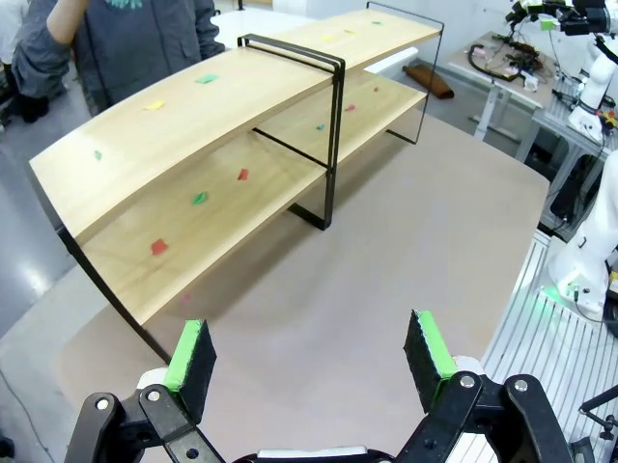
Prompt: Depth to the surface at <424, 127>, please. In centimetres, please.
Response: Depth: 98.6 centimetres.

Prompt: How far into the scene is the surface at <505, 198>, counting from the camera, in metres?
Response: Around 0.806 metres.

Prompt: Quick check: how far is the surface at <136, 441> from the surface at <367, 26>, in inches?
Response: It's about 29.1 inches.

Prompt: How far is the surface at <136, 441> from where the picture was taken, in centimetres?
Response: 8.5 centimetres, roughly.

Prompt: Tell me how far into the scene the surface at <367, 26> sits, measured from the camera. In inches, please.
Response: Looks like 24.2 inches.

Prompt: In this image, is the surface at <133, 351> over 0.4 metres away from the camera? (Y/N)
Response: Y

